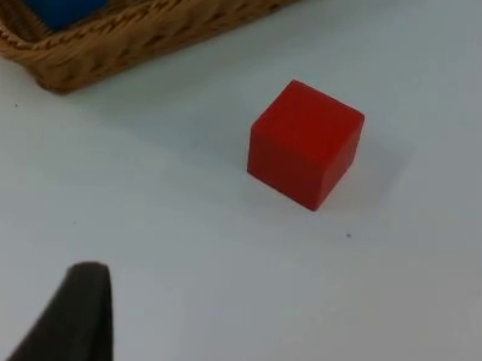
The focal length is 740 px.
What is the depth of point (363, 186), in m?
0.465
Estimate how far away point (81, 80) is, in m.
0.516
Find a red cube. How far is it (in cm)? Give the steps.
Location: (306, 135)
Edges: (275, 189), (330, 96)
Apparent size = √((330 − 275)² + (189 − 96)²) = 108 px
Real size ≈ 6.6 cm
Distance = focal length × real size / apparent size = 740 × 6.6 / 108 = 45.2 cm
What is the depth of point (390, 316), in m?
0.410
